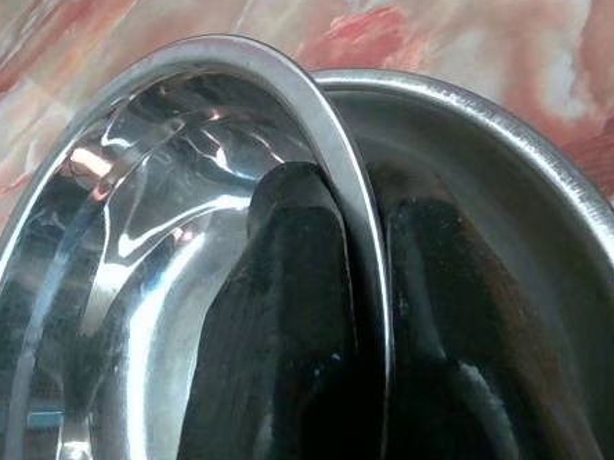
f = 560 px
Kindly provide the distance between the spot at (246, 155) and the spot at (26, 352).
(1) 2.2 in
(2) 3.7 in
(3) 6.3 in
2
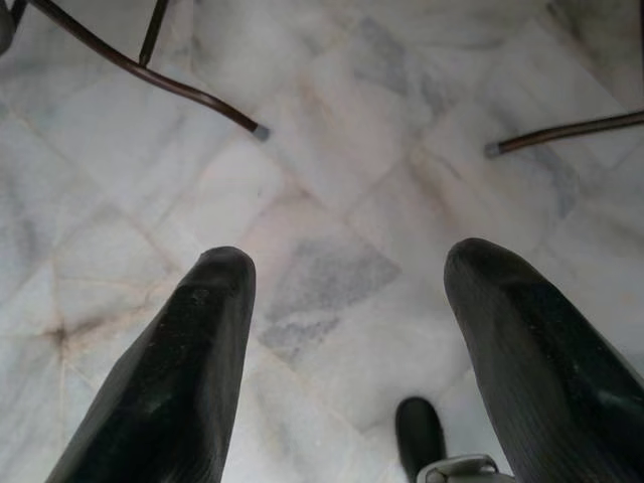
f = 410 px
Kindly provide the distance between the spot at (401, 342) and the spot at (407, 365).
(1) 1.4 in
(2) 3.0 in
1
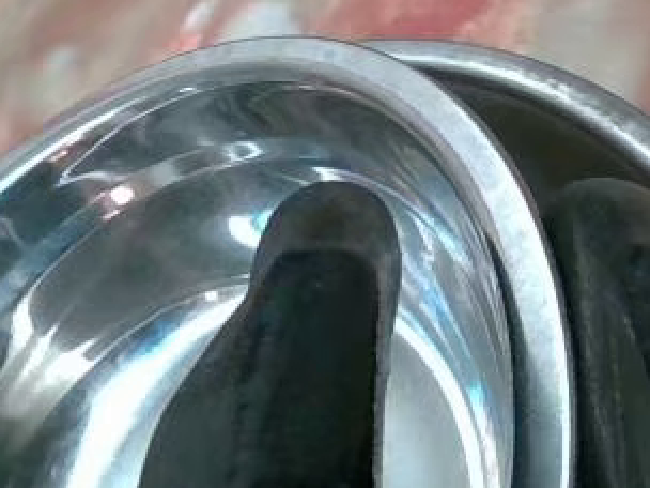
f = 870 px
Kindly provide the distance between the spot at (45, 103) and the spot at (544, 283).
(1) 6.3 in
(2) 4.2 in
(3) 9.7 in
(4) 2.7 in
3
